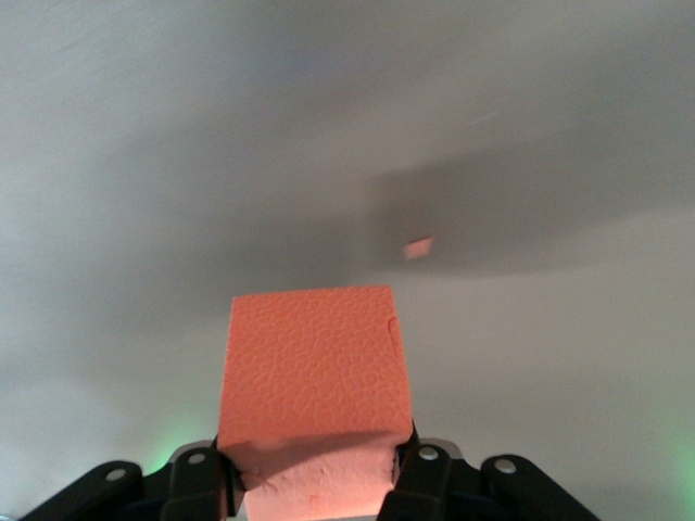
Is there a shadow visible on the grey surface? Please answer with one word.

Yes

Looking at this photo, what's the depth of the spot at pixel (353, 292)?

5.6 inches.

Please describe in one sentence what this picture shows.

A black gripper holds an orange-pink foam-like block above a plain grey surface, on which a small pinkish piece lies in shadow.

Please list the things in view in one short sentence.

In view are a textured orange-pink block, a small pinkish piece, black gripper fingers with metal screws, and a grey surface.

